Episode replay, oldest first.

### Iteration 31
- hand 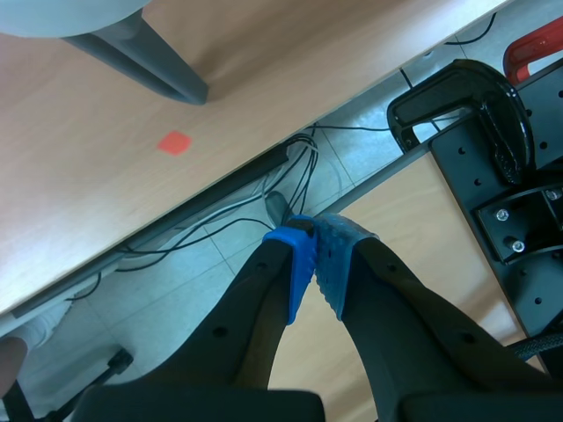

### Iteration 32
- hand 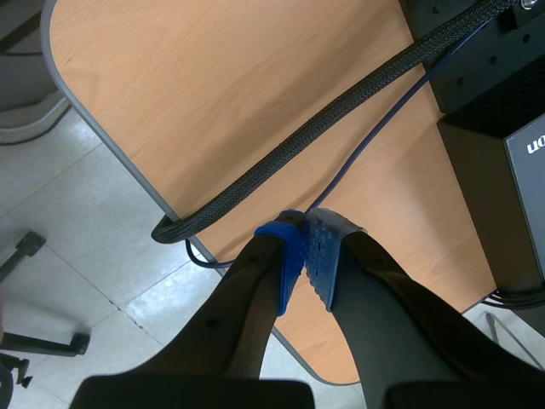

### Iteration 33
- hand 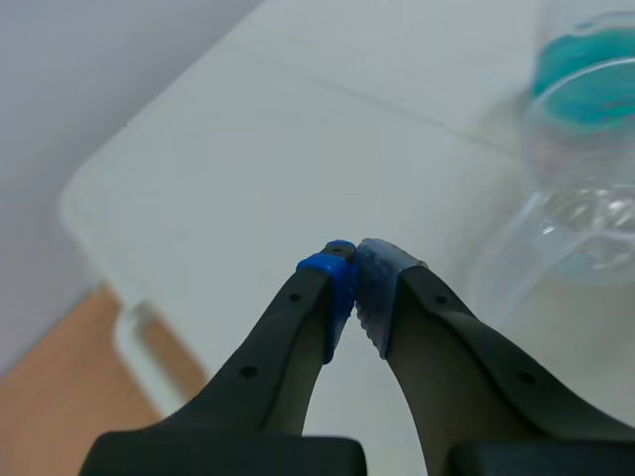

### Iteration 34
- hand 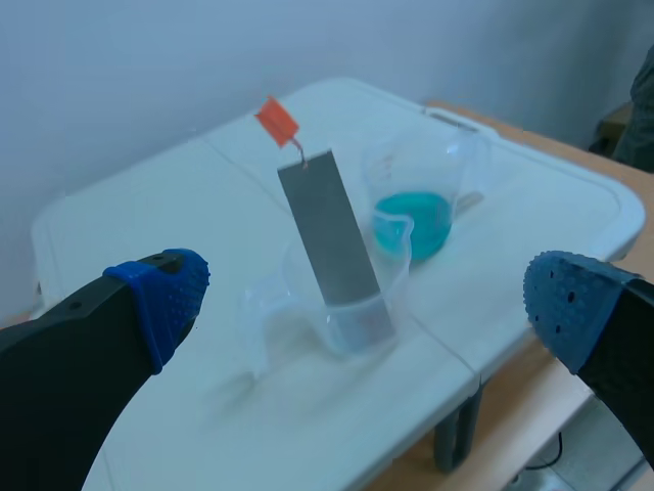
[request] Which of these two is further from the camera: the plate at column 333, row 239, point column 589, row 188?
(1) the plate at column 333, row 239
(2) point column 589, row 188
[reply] (2) point column 589, row 188
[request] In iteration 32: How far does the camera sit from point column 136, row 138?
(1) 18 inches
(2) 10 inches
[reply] (2) 10 inches
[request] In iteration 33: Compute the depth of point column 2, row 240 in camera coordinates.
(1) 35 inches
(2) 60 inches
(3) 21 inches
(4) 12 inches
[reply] (3) 21 inches
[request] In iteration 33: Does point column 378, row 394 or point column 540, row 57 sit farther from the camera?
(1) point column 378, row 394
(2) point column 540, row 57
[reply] (2) point column 540, row 57
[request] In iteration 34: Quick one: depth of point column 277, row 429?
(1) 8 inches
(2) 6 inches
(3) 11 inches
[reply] (3) 11 inches
